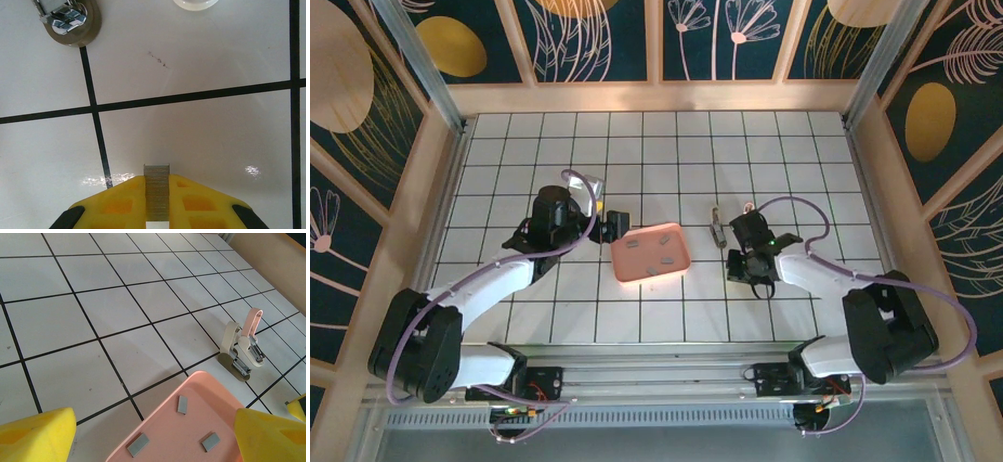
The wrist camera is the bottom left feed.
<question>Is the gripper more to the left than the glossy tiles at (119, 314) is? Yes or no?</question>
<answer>No.</answer>
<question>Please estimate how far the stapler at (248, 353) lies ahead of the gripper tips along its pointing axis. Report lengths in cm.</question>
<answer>25.7 centimeters.</answer>
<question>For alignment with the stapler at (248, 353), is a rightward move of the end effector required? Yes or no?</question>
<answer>Yes.</answer>
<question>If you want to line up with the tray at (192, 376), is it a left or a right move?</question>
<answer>Right.</answer>
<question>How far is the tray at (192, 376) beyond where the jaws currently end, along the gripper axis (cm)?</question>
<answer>14.8 centimeters.</answer>
